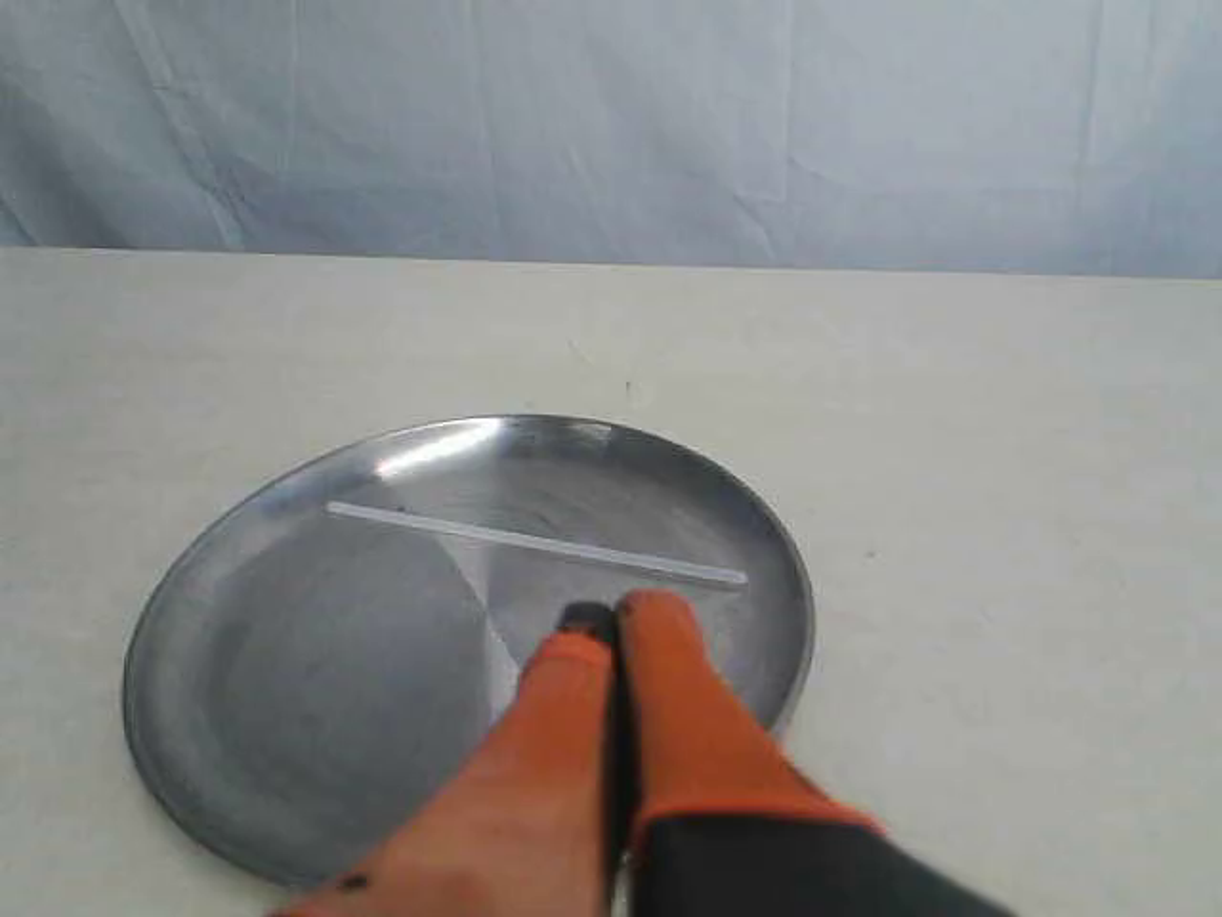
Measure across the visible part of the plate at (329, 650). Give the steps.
Physical size: about 26.6 cm
Edges: (127, 733), (773, 515)
Apparent size = sqrt((773 - 127)^2 + (733 - 515)^2) = 682 px
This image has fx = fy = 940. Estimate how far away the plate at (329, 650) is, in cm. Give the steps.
Distance = focal length * physical size / apparent size = 940 * 26.6 / 682 = 36.7 cm
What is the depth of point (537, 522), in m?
0.433
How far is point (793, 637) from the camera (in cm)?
36.3
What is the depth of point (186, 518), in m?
0.449
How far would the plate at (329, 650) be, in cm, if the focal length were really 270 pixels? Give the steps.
Distance = focal length * physical size / apparent size = 270 * 26.6 / 682 = 10.5 cm
